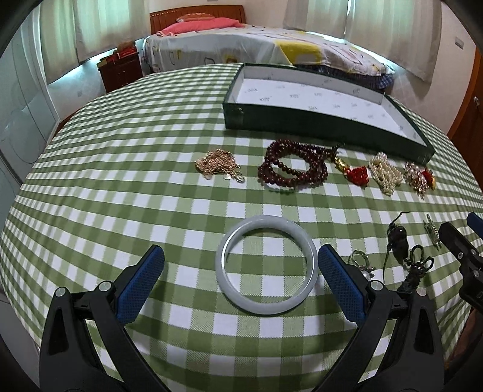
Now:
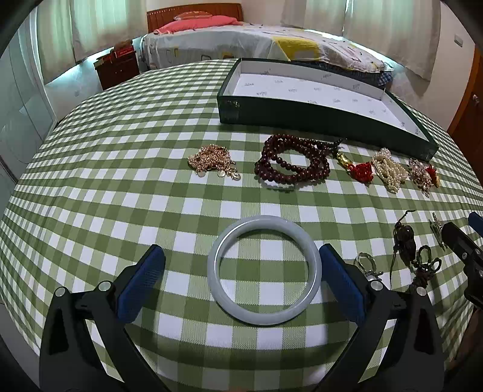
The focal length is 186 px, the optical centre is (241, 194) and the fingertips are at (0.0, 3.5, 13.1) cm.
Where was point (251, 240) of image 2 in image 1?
[254, 238]
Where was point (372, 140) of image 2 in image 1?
[370, 144]
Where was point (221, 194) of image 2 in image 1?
[227, 196]
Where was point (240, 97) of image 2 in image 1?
[244, 105]
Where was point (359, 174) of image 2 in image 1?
[355, 177]
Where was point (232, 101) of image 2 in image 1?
[237, 108]
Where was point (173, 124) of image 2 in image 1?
[180, 129]
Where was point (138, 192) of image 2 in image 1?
[149, 193]
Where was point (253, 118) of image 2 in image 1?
[257, 124]
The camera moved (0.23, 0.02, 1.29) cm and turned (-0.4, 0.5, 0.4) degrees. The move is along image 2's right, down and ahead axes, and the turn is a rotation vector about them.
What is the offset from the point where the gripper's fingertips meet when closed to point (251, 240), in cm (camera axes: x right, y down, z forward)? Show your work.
Same point in image 1: (254, 238)
Lens distortion: small
With the camera's turn undone = (254, 238) rotated by (0.4, -0.5, -0.4) degrees = (253, 237)
Parallax in y = 237 - 240 = -3 px, too small to triangulate
Depth by eye ≈ 11.9 cm
Right of the camera = (x - centre x) · depth / focal length = (251 - 241) · 11.9 / 186 = 0.6 cm
Down from the camera = (y - centre y) · depth / focal length = (240 - 194) · 11.9 / 186 = 2.9 cm
From the fingertips = (right, down, depth) - fingertips = (0.6, 2.9, 11.9) - (0.0, 3.5, 13.1) = (0.6, -0.6, -1.2) cm
Would the fingertips close on that exact spot? yes
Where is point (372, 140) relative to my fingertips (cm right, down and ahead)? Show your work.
Same point in image 1: (370, 144)
Lens distortion: too large to triangulate
Depth by eye ≈ 18.0 cm
Right of the camera ≈ 16.1 cm
Down from the camera ≈ -6.7 cm
From the fingertips = (right, down, depth) - fingertips = (16.1, -6.7, 18.0) - (0.0, 3.5, 13.1) = (16.1, -10.2, 4.9) cm
Would the fingertips close on that exact spot? no
